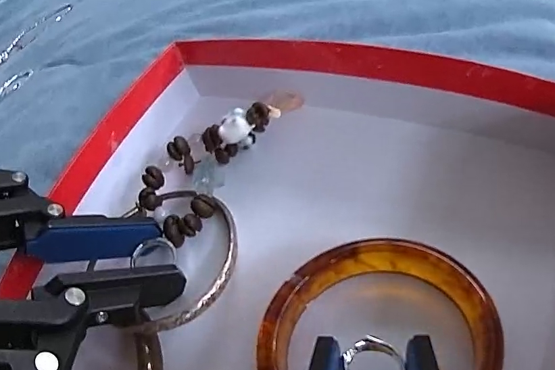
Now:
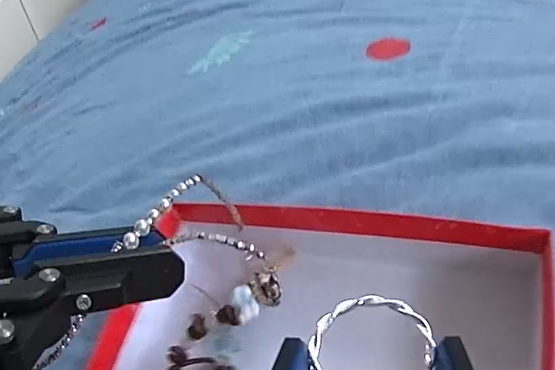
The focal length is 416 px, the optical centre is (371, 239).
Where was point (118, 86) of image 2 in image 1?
out of view
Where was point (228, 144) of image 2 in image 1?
[246, 5]
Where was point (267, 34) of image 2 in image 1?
out of view
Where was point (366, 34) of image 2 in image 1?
out of view
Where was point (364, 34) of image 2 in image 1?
out of view
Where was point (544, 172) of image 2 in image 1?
out of view
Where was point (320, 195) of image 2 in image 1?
hidden
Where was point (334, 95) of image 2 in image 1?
out of view
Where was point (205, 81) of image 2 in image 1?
out of view
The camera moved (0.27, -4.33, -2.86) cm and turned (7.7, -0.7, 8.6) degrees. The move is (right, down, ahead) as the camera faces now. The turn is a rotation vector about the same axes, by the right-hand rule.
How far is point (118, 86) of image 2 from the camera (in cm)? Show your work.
In image 1: out of view, so can't triangulate
Depth: about 41.7 cm
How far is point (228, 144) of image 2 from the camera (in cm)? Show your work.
In image 1: (246, 5)
Lens distortion: too large to triangulate
Depth: about 30.3 cm
